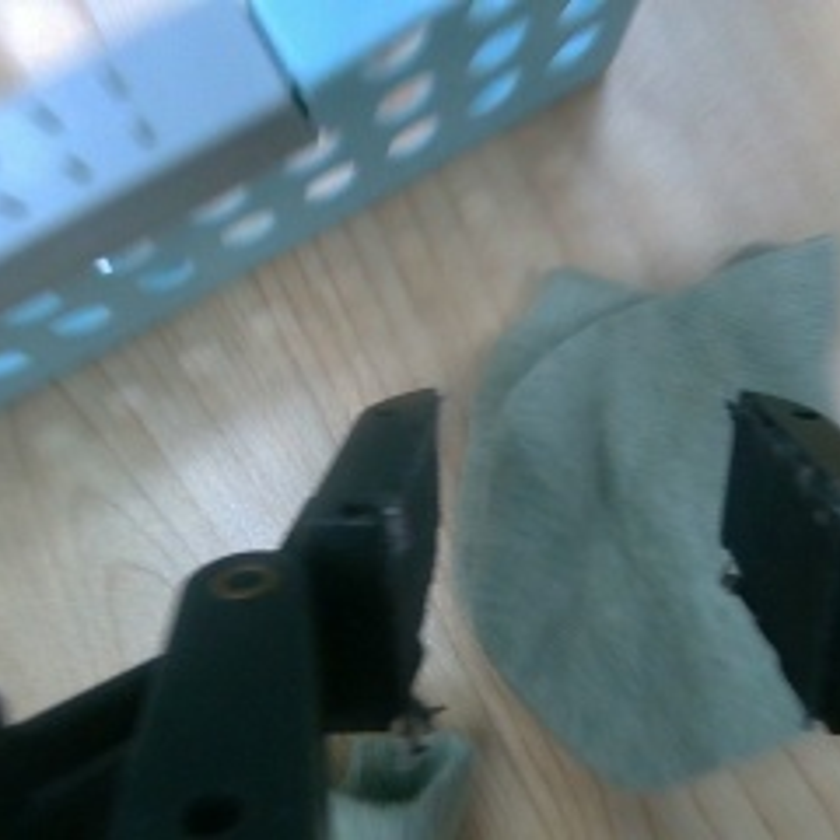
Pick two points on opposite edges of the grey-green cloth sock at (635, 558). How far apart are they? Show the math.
True size ~ 9.1 cm
Endpoints: (618, 781), (656, 296)
Size in pixels = sqrt((656 - 618)**2 + (781 - 296)**2) = 486 px
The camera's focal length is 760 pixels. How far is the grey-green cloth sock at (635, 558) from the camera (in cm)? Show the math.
Depth = focal length * true size / size in pixels = 760 * 9.1 / 486 = 14.2 cm
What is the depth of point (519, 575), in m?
0.14
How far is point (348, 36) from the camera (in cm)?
6.3
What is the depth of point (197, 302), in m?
0.14
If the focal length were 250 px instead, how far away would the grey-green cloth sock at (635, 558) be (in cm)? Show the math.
Depth = focal length * true size / size in pixels = 250 * 9.1 / 486 = 4.7 cm
